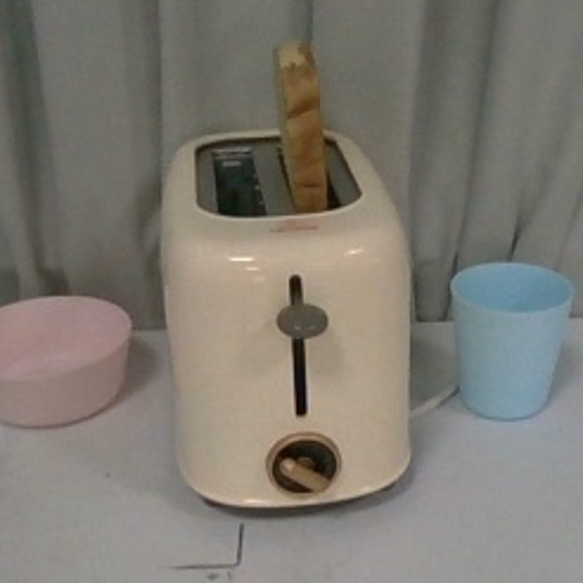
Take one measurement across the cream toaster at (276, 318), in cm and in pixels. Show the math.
Physical size ≈ 12.6 cm
Edges: (167, 325), (411, 310)
Size in the image = √((411 - 167)² + (325 - 310)²) = 244 px
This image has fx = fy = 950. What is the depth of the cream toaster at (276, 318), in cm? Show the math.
Depth = focal length × physical size / size in the image = 950 × 12.6 / 244 = 49.1 cm
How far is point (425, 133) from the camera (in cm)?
63.4
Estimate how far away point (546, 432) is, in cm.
60.1
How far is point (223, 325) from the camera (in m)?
0.46
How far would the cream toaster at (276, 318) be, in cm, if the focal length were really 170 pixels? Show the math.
Depth = focal length × physical size / size in the image = 170 × 12.6 / 244 = 8.8 cm
